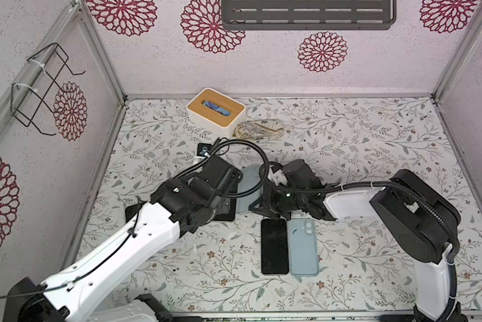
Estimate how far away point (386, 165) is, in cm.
105.4
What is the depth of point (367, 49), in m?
1.140
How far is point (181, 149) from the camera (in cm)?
109.5
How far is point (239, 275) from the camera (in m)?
0.845
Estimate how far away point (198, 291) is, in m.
0.818
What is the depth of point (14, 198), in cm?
75.6
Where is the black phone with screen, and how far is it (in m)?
(276, 250), 0.871 m
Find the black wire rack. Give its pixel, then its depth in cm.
(26, 100), 73.9 cm
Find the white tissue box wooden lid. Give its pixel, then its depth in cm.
(210, 110), 112.0 cm
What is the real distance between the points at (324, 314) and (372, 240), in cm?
22.9
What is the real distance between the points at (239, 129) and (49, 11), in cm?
60.9
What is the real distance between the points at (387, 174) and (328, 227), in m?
0.267
